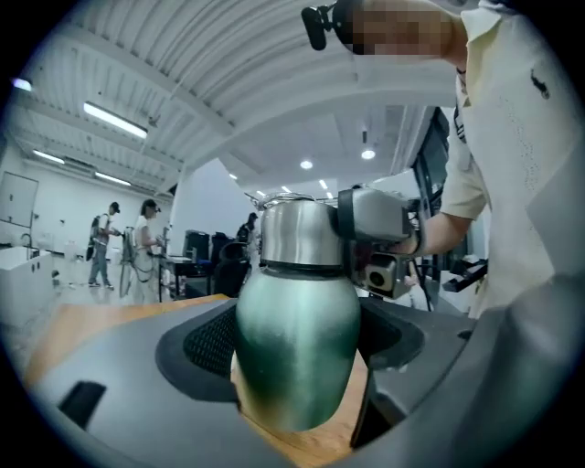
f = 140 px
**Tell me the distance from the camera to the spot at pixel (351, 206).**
Maybe 7 cm.

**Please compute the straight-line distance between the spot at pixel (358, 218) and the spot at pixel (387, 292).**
Roughly 9 cm.

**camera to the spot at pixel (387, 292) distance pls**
The camera is 11 cm from the spot at pixel (387, 292).

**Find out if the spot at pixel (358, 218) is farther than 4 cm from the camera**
yes

